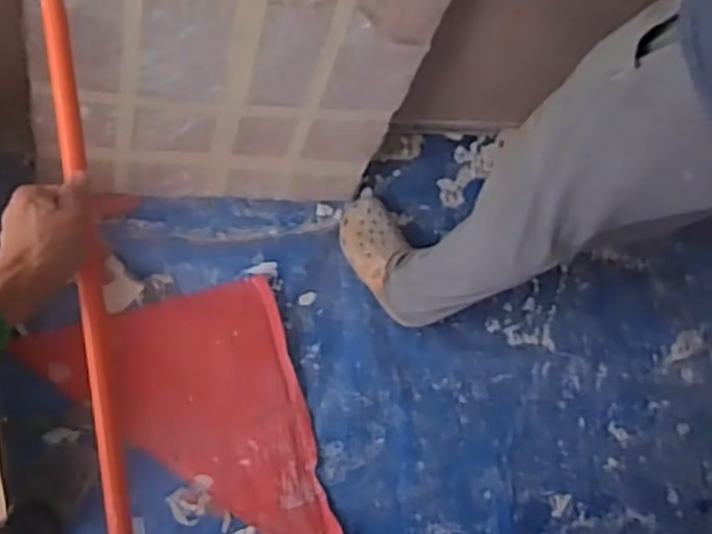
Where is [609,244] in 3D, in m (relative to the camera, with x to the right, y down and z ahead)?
(0.513, -0.035, 1.776)

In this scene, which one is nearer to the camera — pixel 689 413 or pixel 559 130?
pixel 559 130

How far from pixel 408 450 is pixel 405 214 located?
471 millimetres

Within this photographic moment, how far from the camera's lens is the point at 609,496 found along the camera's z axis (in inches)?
67.40

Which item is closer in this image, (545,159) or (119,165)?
(545,159)

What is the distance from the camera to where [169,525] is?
1379mm

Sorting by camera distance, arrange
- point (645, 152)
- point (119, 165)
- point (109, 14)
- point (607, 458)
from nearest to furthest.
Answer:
1. point (645, 152)
2. point (109, 14)
3. point (119, 165)
4. point (607, 458)

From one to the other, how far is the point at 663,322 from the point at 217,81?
112.7 cm

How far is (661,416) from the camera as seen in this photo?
5.803ft

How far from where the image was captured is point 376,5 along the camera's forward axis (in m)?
1.19

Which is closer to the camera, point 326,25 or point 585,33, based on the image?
point 326,25

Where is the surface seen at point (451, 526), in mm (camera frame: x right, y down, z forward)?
(185, 523, 1579)

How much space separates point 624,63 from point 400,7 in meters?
0.36

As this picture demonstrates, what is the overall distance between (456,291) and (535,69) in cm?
43.4

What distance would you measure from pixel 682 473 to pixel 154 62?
1.37 metres

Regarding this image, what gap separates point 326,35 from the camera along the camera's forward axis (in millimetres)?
1212

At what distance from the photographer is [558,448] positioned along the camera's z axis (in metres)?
1.68

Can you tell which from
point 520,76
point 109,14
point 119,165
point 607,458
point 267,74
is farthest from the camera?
point 607,458

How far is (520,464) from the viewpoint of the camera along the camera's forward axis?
1648 millimetres

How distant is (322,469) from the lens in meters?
1.50

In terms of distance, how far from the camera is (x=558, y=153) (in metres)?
1.08

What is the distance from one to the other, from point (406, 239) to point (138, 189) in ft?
1.75

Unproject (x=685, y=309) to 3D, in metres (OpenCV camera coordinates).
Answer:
(0.688, 0.103, 1.837)
